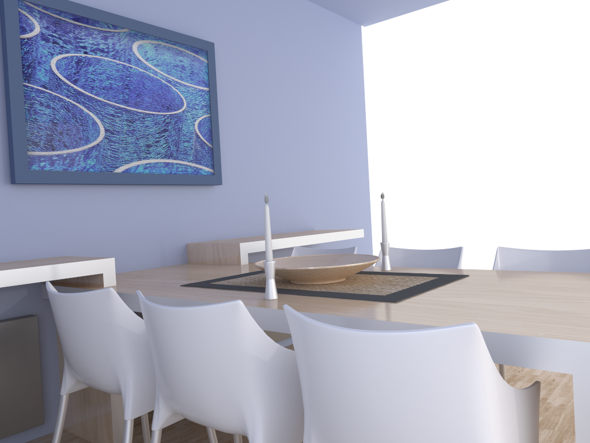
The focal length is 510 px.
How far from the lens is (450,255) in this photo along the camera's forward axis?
245 cm

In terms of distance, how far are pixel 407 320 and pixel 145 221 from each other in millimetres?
2009

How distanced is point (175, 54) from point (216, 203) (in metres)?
0.94

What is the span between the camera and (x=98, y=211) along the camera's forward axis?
268 centimetres

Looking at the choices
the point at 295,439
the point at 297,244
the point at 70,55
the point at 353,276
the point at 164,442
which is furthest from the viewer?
the point at 297,244

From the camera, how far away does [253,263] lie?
287cm

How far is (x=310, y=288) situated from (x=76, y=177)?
1.39m

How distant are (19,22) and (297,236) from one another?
1845 mm

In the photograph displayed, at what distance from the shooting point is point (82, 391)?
236 centimetres

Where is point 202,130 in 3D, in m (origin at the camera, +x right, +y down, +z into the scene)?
(-0.57, -0.56, 3.15)

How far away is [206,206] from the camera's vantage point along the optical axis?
10.7ft

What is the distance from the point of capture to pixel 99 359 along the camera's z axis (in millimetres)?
1669

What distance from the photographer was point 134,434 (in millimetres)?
2386

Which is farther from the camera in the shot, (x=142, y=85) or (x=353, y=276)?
(x=142, y=85)

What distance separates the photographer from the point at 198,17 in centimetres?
324

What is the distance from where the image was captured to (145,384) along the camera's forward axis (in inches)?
66.0

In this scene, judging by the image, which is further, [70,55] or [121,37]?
[121,37]

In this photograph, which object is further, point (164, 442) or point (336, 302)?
point (164, 442)

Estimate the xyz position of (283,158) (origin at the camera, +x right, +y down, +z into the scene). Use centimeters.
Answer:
(-8, -47, 385)

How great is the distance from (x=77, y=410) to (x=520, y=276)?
6.69 feet

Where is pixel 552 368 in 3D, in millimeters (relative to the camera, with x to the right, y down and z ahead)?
(516, 295, 1024)

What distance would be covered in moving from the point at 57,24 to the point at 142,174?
0.83m

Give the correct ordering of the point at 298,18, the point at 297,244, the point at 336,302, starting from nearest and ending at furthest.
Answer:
the point at 336,302 → the point at 297,244 → the point at 298,18
